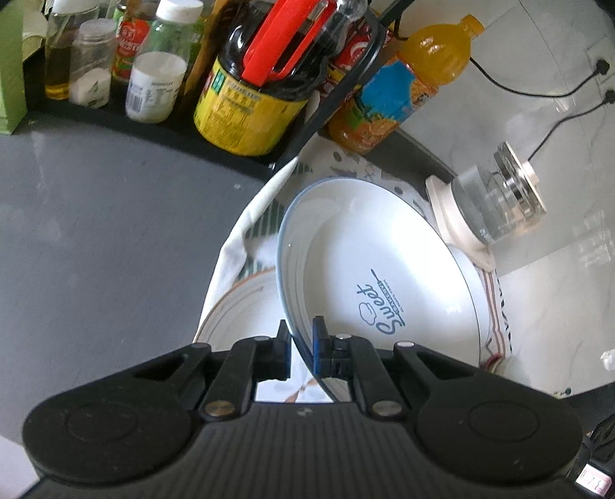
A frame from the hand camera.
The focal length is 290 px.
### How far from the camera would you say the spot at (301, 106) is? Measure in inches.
9.5

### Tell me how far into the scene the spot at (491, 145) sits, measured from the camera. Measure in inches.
18.3

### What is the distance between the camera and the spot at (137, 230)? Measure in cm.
21.5

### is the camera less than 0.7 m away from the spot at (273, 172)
Yes

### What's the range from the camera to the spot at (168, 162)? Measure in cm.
25.5

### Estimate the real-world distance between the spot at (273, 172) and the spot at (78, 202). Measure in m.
0.197

